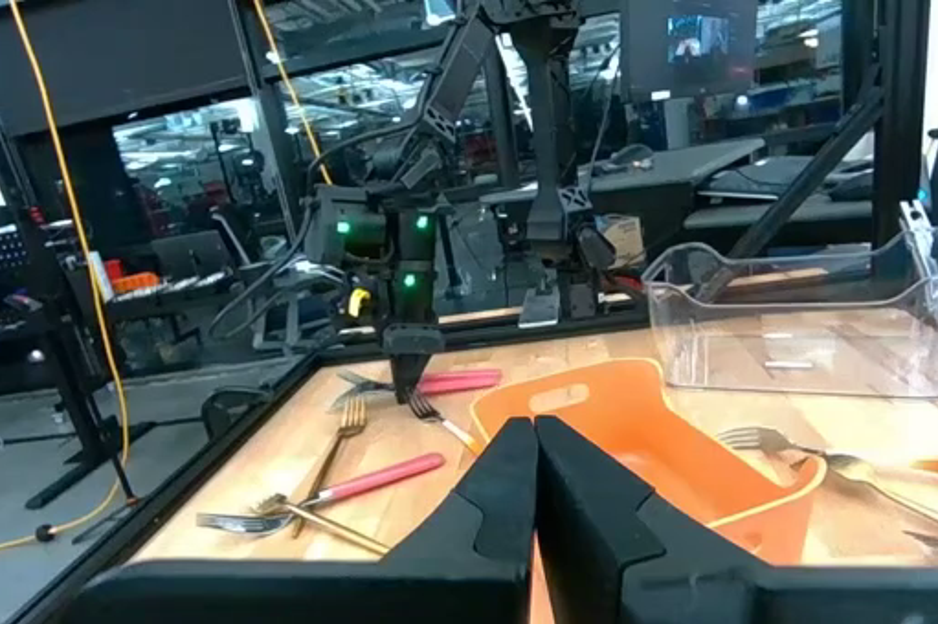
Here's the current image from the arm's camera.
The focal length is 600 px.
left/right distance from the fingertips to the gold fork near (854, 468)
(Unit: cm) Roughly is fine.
right: 23 cm
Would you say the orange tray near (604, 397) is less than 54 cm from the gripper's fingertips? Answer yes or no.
yes
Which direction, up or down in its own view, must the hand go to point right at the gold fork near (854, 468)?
down
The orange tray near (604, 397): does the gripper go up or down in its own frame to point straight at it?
down
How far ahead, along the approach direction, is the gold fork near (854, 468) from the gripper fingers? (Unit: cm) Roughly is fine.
23 cm
